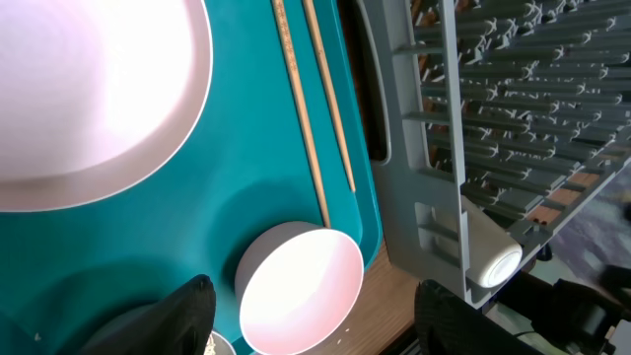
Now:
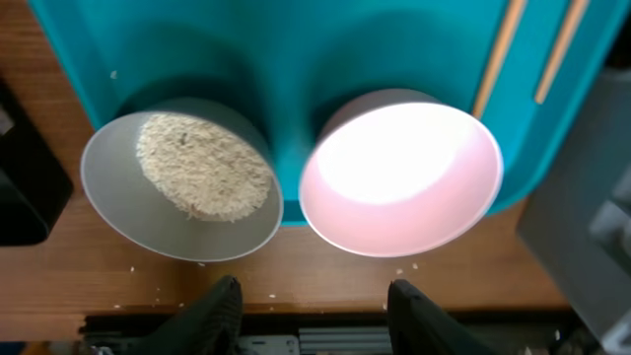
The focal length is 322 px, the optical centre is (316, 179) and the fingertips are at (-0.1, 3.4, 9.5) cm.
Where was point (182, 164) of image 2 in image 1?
out of view
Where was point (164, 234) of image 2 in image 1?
out of view
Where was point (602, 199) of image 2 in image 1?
[416, 228]
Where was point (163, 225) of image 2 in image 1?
out of view
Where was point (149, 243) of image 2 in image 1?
out of view
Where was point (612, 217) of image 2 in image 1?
[425, 235]
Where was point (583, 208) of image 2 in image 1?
[411, 236]
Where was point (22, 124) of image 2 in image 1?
out of view
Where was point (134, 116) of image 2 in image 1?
out of view
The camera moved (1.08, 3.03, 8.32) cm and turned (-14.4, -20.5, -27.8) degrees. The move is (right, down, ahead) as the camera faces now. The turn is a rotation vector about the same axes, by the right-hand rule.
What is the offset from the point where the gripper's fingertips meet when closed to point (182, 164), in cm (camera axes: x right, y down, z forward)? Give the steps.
Match in image 1: out of view, so can't triangulate
Depth: about 22.1 cm
Right of the camera = (x - centre x) * depth / focal length = (182 - 316) * 22.1 / 322 = -9.2 cm
Down from the camera = (y - centre y) * depth / focal length = (164 - 179) * 22.1 / 322 = -1.0 cm
From the fingertips = (right, down, depth) - fingertips = (-9.2, -1.0, 22.1) - (-0.1, 3.4, 9.5) = (-9.1, -4.4, 12.6) cm
Would the fingertips close on that exact spot? no
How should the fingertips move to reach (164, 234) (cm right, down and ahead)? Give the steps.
Match in image 1: out of view, so can't triangulate
Depth: about 22.7 cm
Right of the camera = (x - centre x) * depth / focal length = (164 - 316) * 22.7 / 322 = -10.7 cm
Down from the camera = (y - centre y) * depth / focal length = (234 - 179) * 22.7 / 322 = 3.9 cm
From the fingertips = (right, down, depth) - fingertips = (-10.7, 3.9, 22.7) - (-0.1, 3.4, 9.5) = (-10.6, 0.5, 13.2) cm
Would the fingertips close on that exact spot? no
